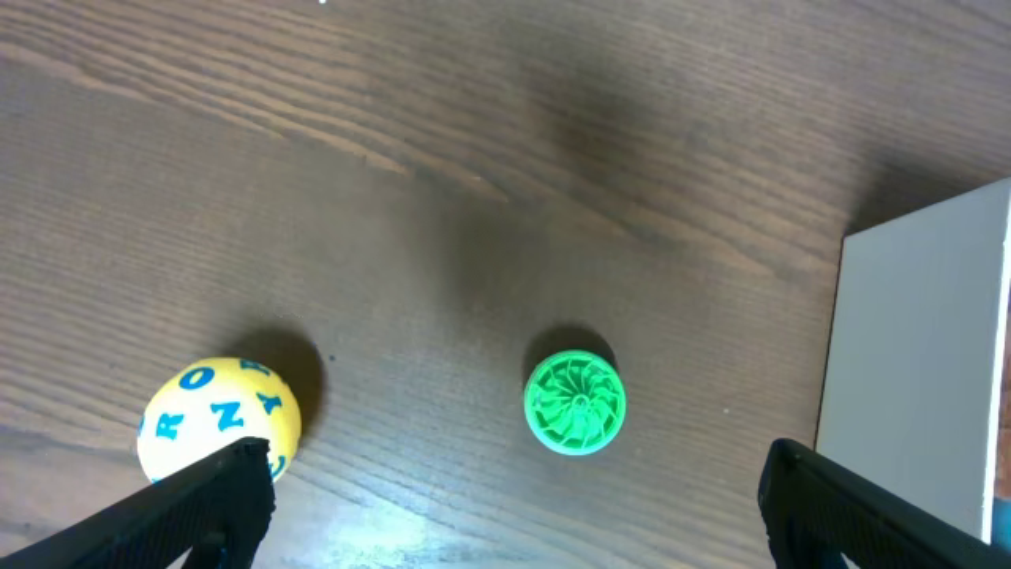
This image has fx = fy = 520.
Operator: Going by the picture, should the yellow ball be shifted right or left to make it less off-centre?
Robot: right
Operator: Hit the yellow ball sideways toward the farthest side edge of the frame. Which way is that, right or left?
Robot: right
